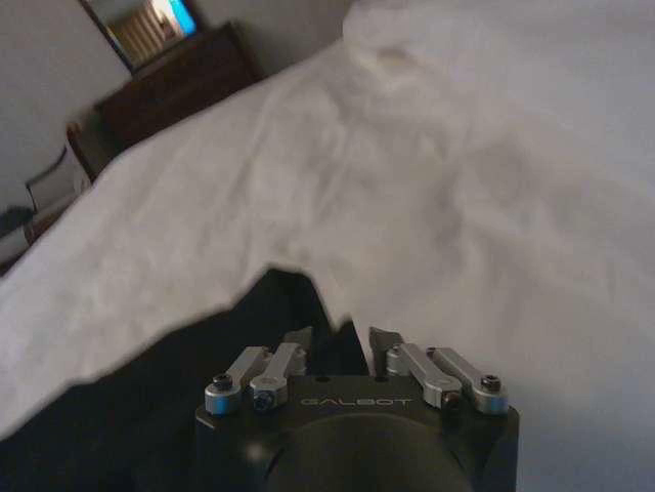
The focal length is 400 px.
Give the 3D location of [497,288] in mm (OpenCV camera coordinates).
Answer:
(113, 25, 258)

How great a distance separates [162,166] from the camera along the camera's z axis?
1040 millimetres

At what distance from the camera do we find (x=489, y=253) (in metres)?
0.282

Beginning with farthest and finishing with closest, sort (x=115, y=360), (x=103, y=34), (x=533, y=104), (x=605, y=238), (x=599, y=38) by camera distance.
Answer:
(x=103, y=34) > (x=115, y=360) > (x=533, y=104) > (x=599, y=38) > (x=605, y=238)

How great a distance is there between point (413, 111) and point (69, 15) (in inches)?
135.98

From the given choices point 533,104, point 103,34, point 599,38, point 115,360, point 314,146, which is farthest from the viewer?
point 103,34

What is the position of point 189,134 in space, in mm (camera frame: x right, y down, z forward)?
(-402, -346, 1207)

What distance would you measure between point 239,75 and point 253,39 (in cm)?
53.7

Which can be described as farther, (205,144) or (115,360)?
(205,144)

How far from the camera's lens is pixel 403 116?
57.4 cm

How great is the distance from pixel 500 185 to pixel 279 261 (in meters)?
0.219

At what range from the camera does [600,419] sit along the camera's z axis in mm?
181

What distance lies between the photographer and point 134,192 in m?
0.933

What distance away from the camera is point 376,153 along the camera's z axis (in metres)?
0.500

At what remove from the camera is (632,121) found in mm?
249

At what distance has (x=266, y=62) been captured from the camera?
10.589 feet

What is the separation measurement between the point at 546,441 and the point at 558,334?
0.058 meters

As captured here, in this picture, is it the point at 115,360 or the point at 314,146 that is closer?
the point at 115,360

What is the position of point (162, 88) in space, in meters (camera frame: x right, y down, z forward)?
(-1.131, -1.131, 2.800)

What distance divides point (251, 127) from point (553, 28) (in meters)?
0.664

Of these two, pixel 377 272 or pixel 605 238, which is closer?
pixel 605 238

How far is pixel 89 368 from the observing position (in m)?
0.429

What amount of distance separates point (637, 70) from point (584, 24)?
0.080 meters
